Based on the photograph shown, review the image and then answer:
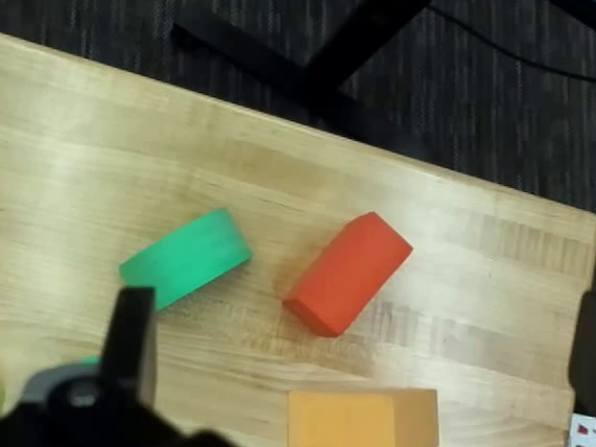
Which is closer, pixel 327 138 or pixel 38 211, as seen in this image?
pixel 38 211

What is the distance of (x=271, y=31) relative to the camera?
5.151 ft

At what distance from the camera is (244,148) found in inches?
20.06

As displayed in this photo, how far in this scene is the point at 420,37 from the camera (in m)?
1.685

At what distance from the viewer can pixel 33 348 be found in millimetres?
456

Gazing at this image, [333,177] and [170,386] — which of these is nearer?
[170,386]

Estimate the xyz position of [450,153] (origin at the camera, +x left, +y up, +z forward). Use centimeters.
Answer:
(-31.9, 14.9, 166.3)

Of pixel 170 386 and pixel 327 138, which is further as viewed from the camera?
pixel 327 138

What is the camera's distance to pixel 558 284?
558 millimetres

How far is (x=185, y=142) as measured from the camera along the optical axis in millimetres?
499

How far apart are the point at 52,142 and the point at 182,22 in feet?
3.389

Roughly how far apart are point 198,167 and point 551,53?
1436mm

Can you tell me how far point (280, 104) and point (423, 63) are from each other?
0.342m

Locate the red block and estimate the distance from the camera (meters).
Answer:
(350, 276), 0.474 meters

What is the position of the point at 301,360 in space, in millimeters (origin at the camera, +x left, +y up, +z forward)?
(-1, -89, 500)

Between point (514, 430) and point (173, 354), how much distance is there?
23.7cm

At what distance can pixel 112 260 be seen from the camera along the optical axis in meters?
0.476

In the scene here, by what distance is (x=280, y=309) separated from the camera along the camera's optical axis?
1.643 feet

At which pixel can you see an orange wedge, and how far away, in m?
(361, 424), 0.465 m
